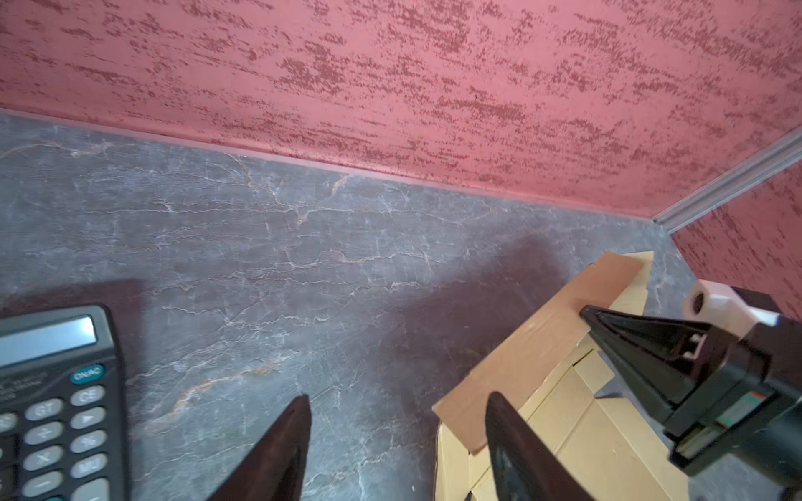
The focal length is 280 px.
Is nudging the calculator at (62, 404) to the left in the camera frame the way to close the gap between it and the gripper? No.
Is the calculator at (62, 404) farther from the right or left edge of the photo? Right.
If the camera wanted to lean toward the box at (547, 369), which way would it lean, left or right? Right.
